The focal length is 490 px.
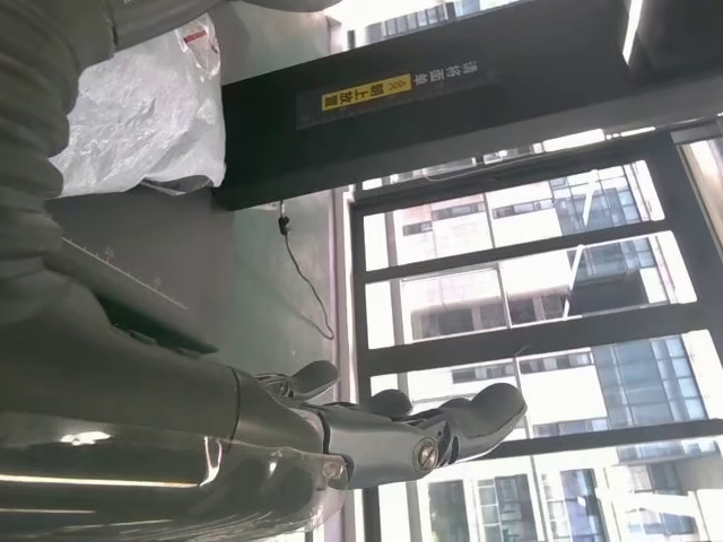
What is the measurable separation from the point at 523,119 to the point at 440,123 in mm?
71

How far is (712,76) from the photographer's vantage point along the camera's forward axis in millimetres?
365

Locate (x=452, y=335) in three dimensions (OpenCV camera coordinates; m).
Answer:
(0.622, 0.441, 3.267)

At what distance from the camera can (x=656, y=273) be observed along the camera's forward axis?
2.957m

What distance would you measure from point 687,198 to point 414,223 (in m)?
1.910

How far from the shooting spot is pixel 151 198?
1.276ft

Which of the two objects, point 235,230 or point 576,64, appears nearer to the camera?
point 576,64

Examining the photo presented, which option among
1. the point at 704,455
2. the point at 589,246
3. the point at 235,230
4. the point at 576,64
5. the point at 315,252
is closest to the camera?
the point at 576,64

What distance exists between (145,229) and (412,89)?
0.260m

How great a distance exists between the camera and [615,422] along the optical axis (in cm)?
267.6

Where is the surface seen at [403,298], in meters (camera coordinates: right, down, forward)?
(0.316, 0.203, 3.552)

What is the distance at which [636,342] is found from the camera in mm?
2822

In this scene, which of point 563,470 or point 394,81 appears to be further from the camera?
point 563,470

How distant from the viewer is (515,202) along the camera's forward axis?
3658mm

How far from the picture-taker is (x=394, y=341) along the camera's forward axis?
339.9cm

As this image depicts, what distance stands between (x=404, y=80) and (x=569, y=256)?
312.7 centimetres

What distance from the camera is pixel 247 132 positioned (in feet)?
1.611

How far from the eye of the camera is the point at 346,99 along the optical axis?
468 mm

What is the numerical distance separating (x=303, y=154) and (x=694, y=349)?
302.5 centimetres

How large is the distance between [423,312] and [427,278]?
27.8cm

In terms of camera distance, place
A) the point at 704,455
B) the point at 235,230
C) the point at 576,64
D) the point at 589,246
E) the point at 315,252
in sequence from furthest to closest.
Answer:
the point at 589,246
the point at 704,455
the point at 315,252
the point at 235,230
the point at 576,64

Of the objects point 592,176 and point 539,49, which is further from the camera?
point 592,176

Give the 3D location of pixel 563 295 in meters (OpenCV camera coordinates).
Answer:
(1.343, 0.162, 3.145)
